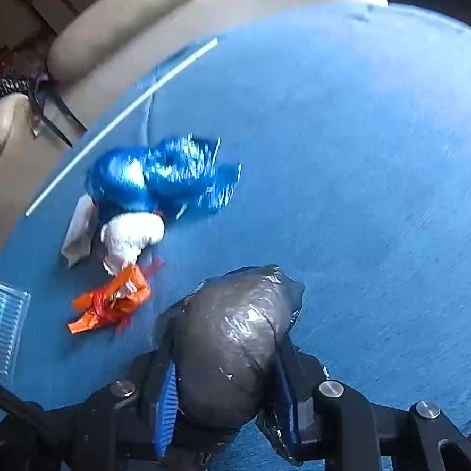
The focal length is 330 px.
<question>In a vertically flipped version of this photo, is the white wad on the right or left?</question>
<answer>left</answer>
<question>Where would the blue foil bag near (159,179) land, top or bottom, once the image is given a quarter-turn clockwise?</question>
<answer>top</answer>
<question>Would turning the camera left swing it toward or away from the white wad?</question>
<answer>toward</answer>
